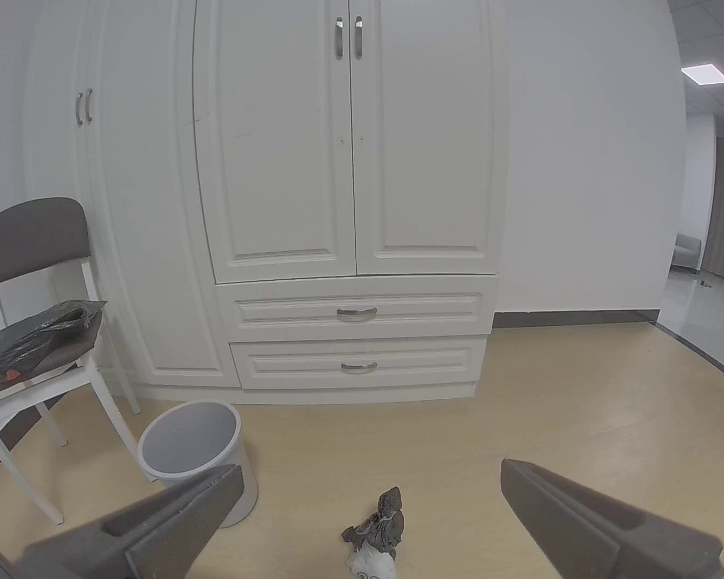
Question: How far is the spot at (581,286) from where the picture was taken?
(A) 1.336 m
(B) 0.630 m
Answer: A

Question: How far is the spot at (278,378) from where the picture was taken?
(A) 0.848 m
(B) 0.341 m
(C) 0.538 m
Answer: A

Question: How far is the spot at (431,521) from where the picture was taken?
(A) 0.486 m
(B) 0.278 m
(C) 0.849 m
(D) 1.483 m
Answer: A

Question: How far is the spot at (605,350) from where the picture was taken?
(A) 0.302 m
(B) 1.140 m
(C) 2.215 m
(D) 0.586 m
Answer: B

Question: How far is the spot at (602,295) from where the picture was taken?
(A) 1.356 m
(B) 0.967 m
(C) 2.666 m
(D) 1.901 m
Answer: A

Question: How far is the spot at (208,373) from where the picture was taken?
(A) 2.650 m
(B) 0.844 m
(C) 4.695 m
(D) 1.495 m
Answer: B

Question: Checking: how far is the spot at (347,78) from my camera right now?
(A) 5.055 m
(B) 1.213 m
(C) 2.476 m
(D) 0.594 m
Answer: D

